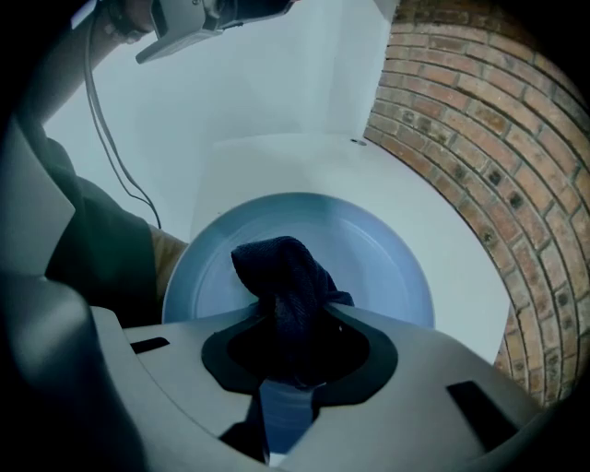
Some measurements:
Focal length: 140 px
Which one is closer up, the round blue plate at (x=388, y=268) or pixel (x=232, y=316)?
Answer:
pixel (x=232, y=316)
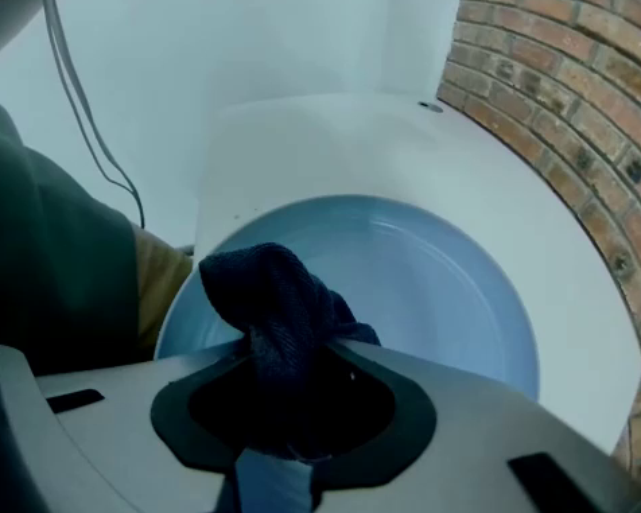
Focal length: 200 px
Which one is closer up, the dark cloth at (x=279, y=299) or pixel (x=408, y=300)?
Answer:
dark cloth at (x=279, y=299)
